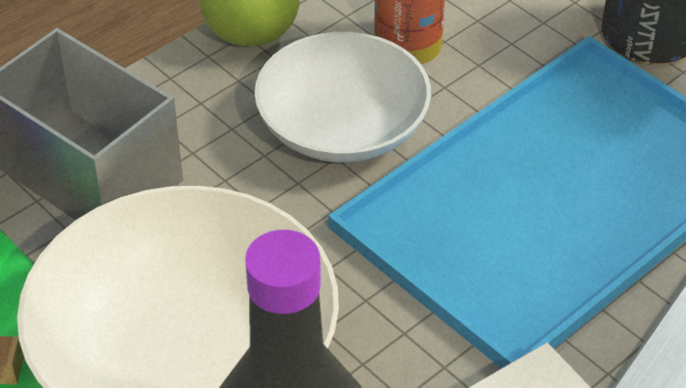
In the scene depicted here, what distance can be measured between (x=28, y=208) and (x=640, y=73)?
1.466ft

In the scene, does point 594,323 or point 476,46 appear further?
point 476,46

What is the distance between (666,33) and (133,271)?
424mm

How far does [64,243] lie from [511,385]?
0.29 m

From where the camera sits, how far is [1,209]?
1021mm

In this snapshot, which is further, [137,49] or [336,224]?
[137,49]

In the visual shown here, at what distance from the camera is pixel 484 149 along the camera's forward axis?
3.465ft

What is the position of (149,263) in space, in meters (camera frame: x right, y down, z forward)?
(-0.125, 0.045, 0.971)

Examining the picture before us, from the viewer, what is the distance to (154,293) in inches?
38.03

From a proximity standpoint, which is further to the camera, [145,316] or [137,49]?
[137,49]

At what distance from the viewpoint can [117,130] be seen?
3.454ft

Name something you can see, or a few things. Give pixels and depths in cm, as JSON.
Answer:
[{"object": "bin", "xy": [87, 119], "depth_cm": 107.2}, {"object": "bowl", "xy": [151, 291], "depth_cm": 96.6}]

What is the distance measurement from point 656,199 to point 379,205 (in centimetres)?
18.9

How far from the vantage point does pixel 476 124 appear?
1.07 meters

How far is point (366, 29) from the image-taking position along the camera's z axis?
1.15 metres

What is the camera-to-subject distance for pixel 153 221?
97.2cm

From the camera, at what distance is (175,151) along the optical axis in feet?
3.33

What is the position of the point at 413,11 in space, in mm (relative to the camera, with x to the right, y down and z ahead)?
(51, -131, 1080)
